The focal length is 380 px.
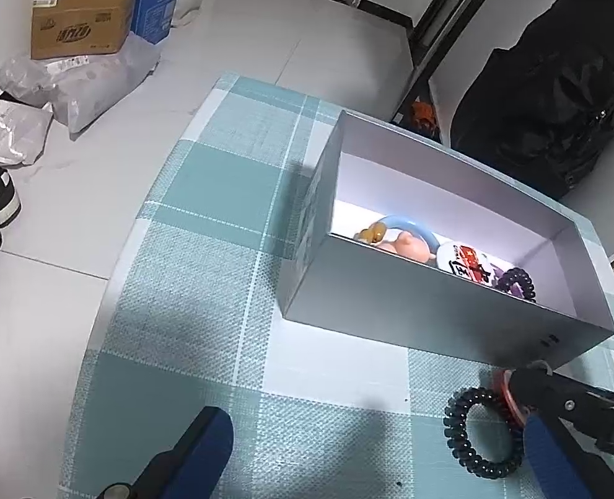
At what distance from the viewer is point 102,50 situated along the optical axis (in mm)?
797

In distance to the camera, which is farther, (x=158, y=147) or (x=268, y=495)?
(x=158, y=147)

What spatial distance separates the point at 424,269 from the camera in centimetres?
14.4

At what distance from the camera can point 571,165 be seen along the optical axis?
1.488ft

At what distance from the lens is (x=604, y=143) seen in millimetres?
429

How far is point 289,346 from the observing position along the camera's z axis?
175 millimetres

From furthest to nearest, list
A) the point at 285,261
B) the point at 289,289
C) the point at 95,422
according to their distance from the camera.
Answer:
the point at 285,261 > the point at 289,289 > the point at 95,422

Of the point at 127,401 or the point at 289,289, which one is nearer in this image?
the point at 127,401

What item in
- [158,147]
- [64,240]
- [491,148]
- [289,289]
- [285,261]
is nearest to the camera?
[289,289]

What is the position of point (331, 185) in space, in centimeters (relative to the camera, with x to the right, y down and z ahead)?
(1.0, -2.7, 15.9)

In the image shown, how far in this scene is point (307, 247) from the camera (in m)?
0.166

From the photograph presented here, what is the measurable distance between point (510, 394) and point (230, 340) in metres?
0.149

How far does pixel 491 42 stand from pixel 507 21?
0.292ft

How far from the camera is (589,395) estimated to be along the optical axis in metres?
0.126

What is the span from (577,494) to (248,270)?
0.170 metres

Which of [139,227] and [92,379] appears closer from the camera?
[92,379]

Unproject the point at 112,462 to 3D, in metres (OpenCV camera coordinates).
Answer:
(-0.081, 0.077, 0.118)

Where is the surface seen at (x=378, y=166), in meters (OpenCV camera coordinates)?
(0.042, -0.051, 0.224)

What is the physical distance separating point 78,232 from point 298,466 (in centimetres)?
69.4

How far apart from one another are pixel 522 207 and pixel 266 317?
182mm

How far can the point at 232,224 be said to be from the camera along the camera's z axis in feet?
0.686

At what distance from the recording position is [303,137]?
0.923ft

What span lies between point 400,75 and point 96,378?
1.701m
